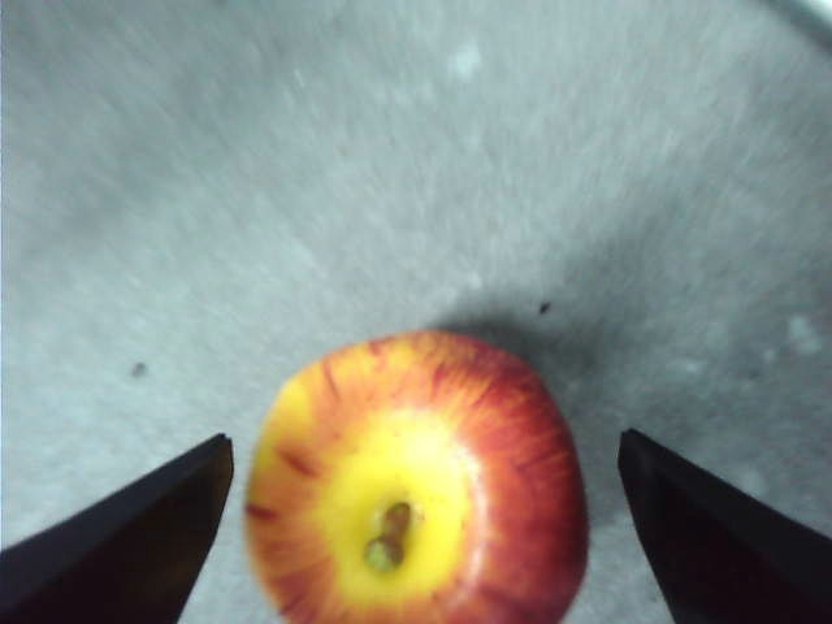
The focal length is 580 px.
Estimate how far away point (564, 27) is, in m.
0.174
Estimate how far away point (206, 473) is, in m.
0.110
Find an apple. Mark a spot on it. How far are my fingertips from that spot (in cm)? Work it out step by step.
Where the fingertips would meet: pixel (430, 450), depth ~ 12.3 cm
Apple: pixel (417, 488), depth ~ 10.1 cm
Ahead = object depth - fingertip depth = 10.1 - 12.3 = -2.2 cm
Right of the fingertips ~ -0.2 cm
Down from the fingertips ~ 0.1 cm
Distance = sqrt(ahead**2 + right**2 + down**2) = sqrt((-2.2)**2 + (-0.2)**2 + 0.1**2) = 2.2 cm
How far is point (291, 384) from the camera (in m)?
0.118
